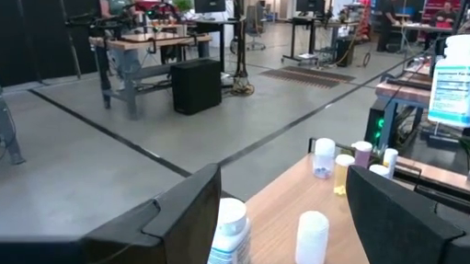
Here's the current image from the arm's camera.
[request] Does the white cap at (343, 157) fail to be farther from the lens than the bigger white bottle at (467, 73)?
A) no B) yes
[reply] A)
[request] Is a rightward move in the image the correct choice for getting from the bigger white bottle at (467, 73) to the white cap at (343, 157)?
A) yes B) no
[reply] B)
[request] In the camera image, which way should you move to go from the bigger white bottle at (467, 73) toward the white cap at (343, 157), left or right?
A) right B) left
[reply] B)
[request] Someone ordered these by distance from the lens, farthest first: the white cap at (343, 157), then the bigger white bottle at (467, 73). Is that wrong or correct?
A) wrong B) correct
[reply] B)
